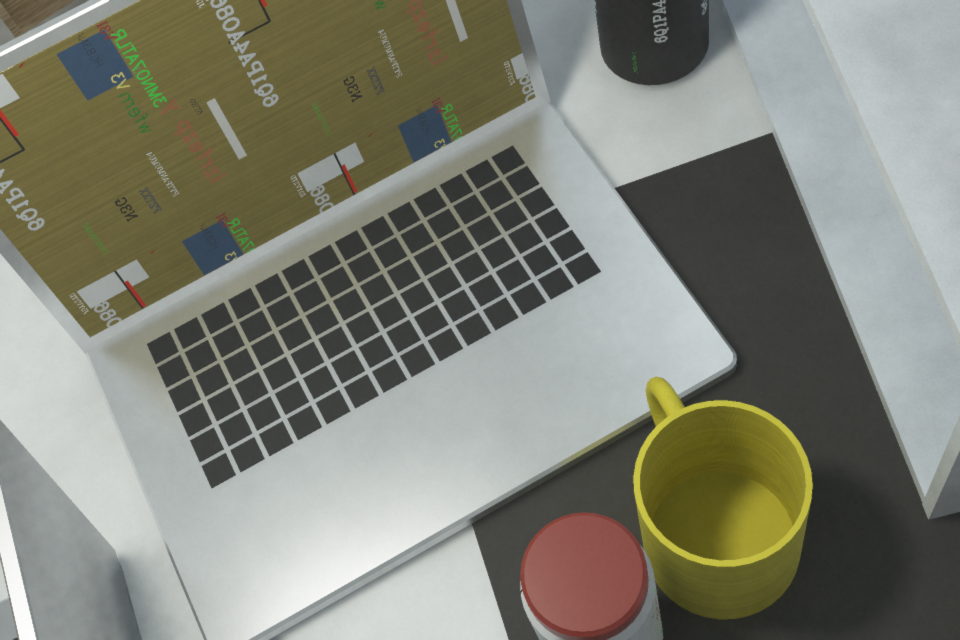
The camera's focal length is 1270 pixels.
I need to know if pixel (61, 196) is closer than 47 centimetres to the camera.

nope

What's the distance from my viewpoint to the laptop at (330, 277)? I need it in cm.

approx. 79.2 centimetres

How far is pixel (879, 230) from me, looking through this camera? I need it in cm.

approx. 74.9 centimetres

